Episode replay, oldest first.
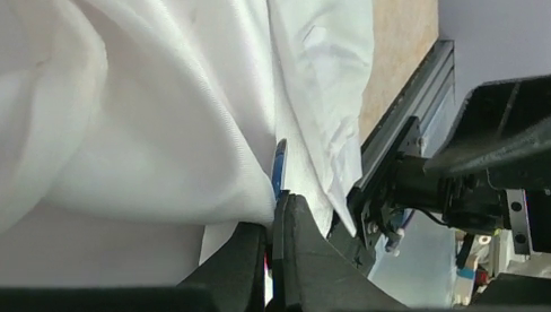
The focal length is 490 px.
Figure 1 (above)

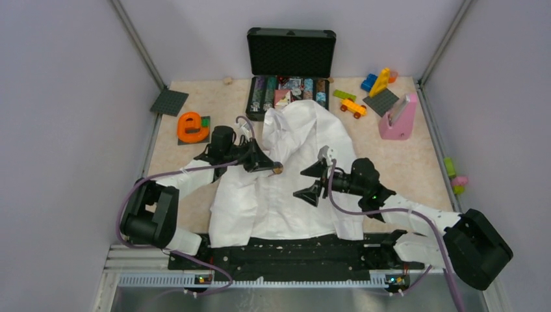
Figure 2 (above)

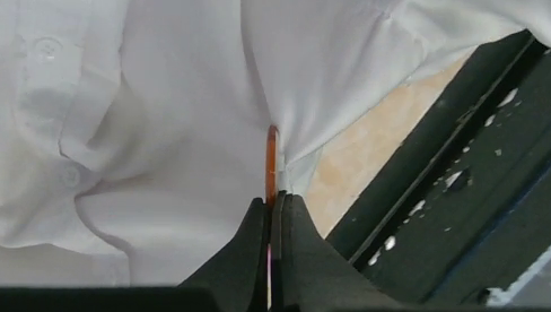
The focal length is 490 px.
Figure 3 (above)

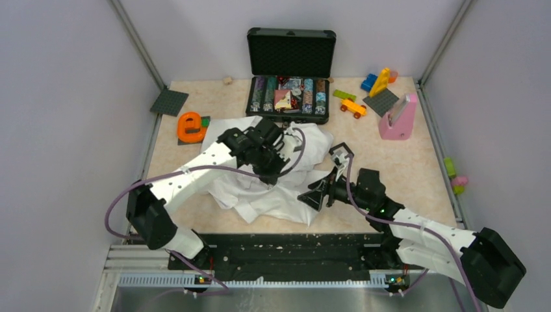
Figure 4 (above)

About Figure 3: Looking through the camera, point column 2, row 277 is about 29cm away.
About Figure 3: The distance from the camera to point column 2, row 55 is 24cm.
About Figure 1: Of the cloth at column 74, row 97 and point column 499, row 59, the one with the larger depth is point column 499, row 59.
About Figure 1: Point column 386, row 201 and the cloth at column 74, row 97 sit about 46cm from each other.
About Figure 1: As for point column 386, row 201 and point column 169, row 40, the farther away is point column 386, row 201.
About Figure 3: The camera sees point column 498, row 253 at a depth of 36cm.
